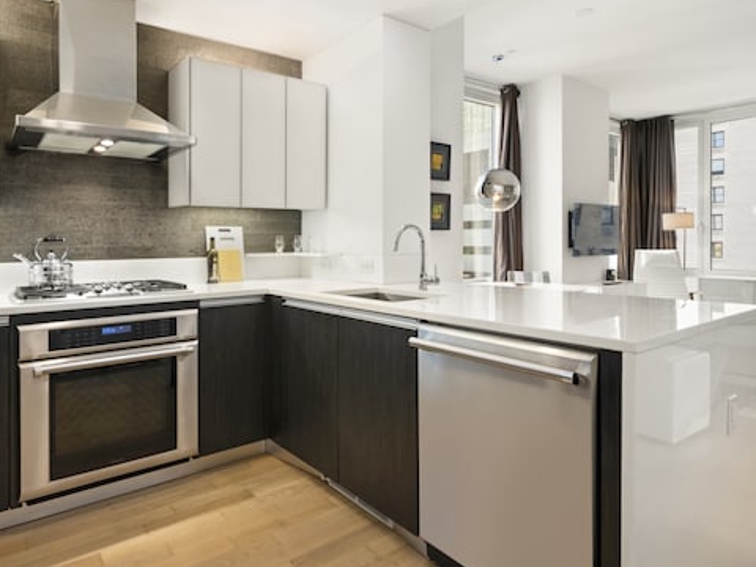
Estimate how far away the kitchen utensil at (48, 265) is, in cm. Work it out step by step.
Edge pixels: (51, 236), (51, 287)
Actual size ≈ 26.9 cm
Apparent size = 287 - 236 = 51 px
Focal length ≈ 510 px
Depth = focal length · actual size / apparent size = 510 · 26.9 / 51 = 269.0 cm
